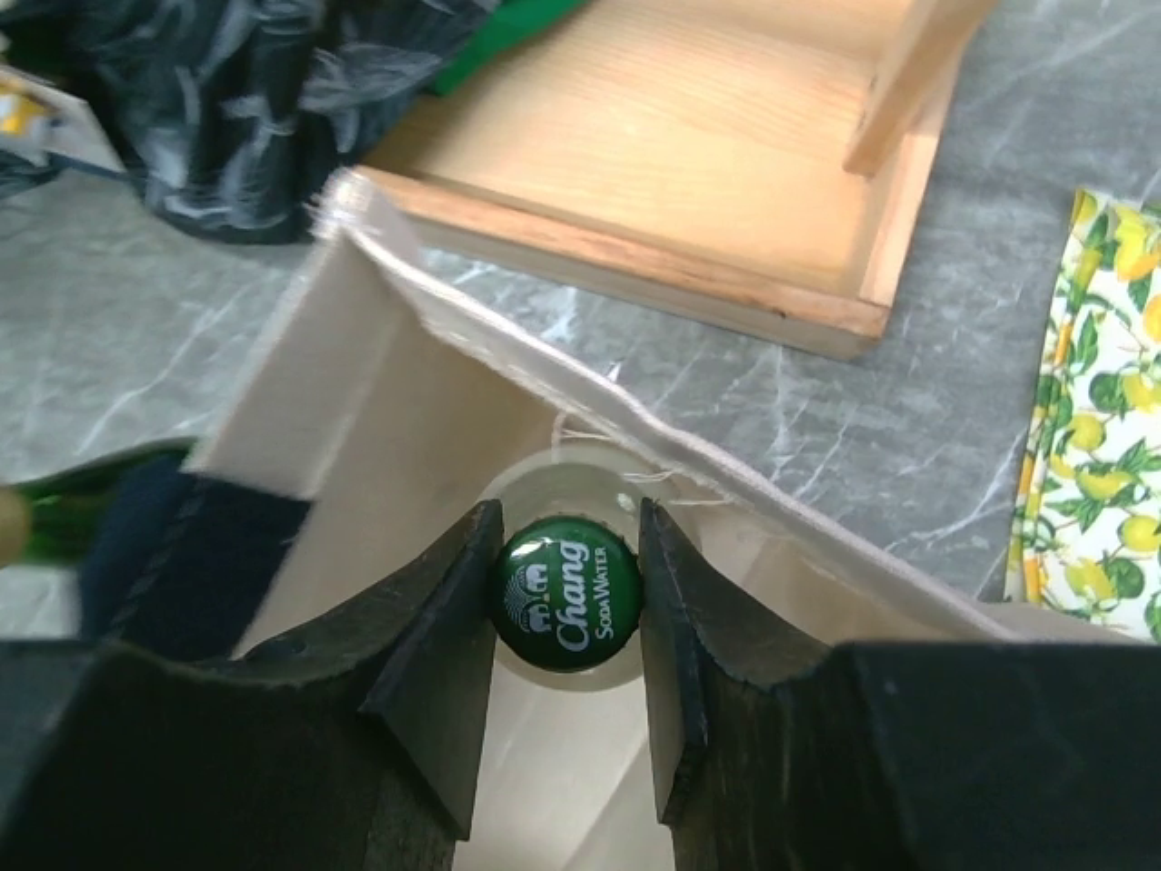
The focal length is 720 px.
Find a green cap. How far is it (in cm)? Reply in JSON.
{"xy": [566, 579], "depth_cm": 10.0}
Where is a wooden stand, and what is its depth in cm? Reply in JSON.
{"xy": [715, 162], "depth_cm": 37.3}
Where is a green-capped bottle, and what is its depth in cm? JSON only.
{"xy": [49, 516], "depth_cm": 21.9}
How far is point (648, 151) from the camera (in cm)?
37.6
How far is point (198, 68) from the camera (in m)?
0.310
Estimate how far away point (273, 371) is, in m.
0.125
